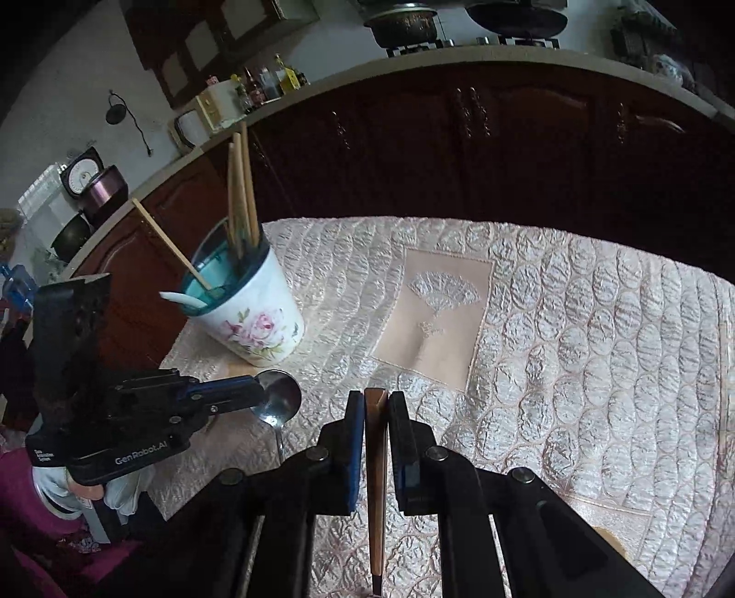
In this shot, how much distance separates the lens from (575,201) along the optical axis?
0.616 metres

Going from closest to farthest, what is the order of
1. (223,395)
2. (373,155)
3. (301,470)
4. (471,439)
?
(301,470) < (223,395) < (471,439) < (373,155)

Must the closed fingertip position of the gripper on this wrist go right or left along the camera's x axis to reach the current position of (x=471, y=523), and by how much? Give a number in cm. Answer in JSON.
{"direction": "right", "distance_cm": 2.1}

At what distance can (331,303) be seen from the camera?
1.129 ft

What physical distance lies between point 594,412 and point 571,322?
87 mm

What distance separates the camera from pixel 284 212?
119.1 cm

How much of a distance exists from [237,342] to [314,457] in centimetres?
22.7

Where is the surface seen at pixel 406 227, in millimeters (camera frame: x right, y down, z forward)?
(40, -112, 311)

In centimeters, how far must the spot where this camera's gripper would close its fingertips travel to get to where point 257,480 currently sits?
7.0

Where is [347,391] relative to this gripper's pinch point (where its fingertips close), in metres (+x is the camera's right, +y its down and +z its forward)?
(-0.024, 0.026, 0.132)

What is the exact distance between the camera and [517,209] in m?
0.748

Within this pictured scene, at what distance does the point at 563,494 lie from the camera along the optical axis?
14.2 centimetres

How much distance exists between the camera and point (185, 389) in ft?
0.519

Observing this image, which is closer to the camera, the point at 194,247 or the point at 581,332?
the point at 581,332

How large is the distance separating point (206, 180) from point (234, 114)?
41.8 cm

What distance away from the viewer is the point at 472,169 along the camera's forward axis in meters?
0.711

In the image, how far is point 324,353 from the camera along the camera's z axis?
0.981ft

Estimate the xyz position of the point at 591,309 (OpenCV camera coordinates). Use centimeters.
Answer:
(20.5, -1.4, 20.5)

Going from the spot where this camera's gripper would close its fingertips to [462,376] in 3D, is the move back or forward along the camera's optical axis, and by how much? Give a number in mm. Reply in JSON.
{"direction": "forward", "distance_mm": 105}

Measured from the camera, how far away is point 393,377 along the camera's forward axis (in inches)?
10.03

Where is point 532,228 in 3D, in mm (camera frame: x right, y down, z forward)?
(167, -100, 249)

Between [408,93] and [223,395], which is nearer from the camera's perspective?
[223,395]

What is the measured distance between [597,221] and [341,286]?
82.0cm

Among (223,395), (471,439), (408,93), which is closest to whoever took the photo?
(223,395)

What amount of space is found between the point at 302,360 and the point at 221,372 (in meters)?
0.122

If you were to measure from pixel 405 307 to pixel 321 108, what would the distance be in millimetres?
821
